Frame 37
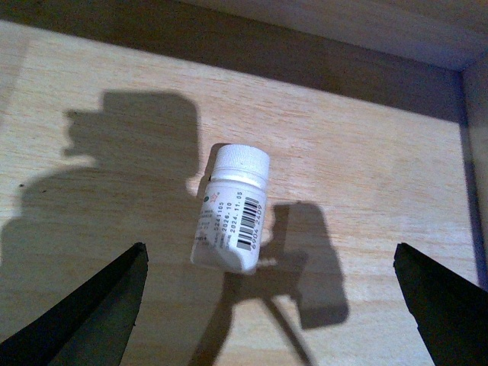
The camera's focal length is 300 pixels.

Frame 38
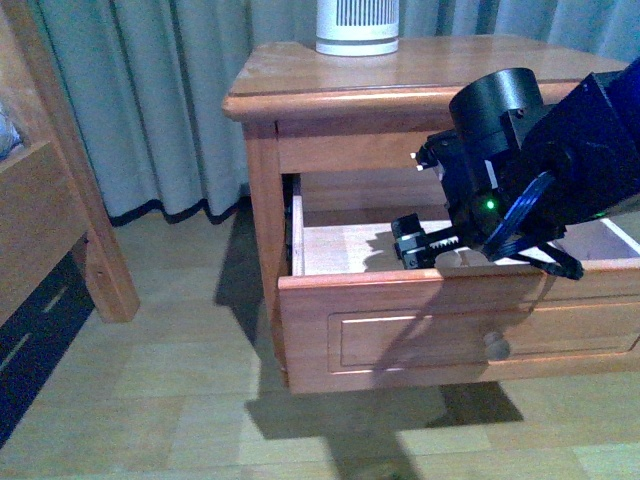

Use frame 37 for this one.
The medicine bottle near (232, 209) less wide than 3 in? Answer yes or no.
yes
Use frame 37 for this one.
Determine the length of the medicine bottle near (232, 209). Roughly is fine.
2 in
